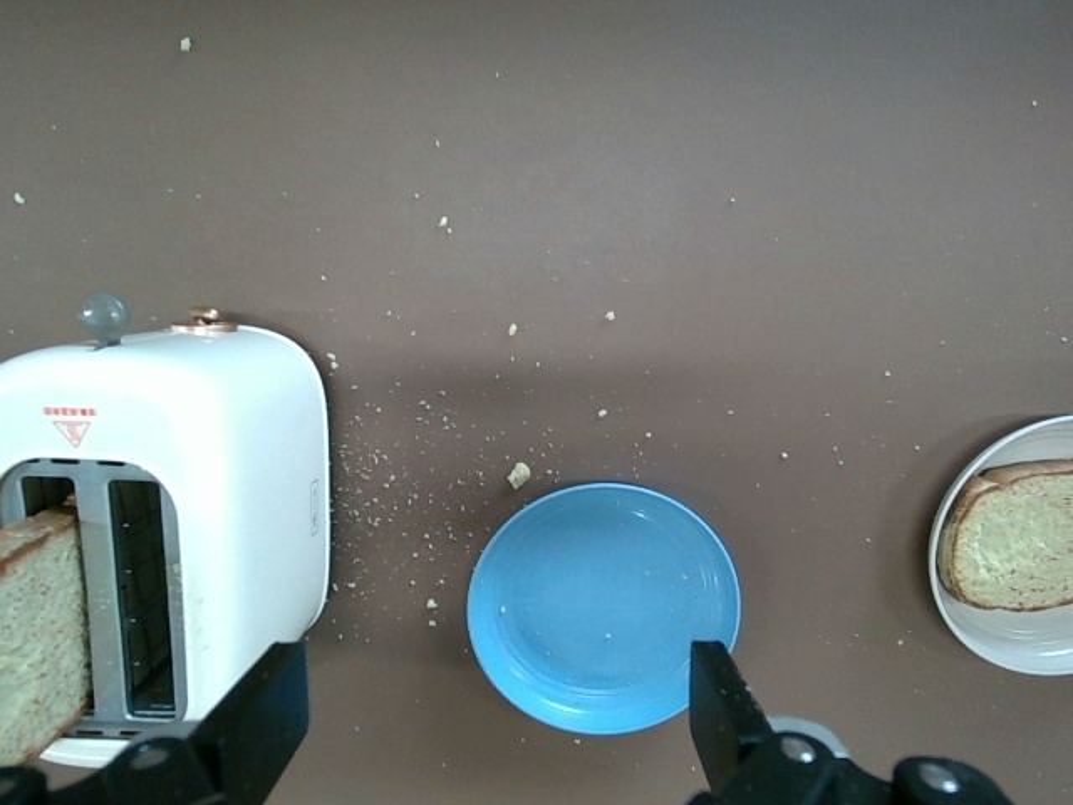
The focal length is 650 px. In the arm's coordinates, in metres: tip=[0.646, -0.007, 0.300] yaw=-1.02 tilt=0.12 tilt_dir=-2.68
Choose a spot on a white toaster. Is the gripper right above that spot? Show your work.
White toaster: pixel (220, 505)
Spot straight below the gripper: (532, 405)
Offset right in the image ~ -0.149 m
Offset up in the image ~ -0.014 m
Image right, in the arm's axes = (cos(yaw), sin(yaw)) = (cos(-1.02), sin(-1.02)) = (0.523, -0.852)
Image up, in the arm's axes = (-sin(yaw), cos(yaw)) = (0.852, 0.523)
Move = offset right * image right + offset up * image up = -0.149 * (0.523, -0.852) + (-0.014) * (0.852, 0.523) = (-0.090, 0.120) m
Target = tip + move = (0.646, -0.007) + (-0.090, 0.120) = (0.556, 0.113) m
Distance to move = sqrt((-0.090)**2 + 0.120**2) = 0.150 m
Lined up (within 0.02 m)? 0.150 >= 0.02, so no
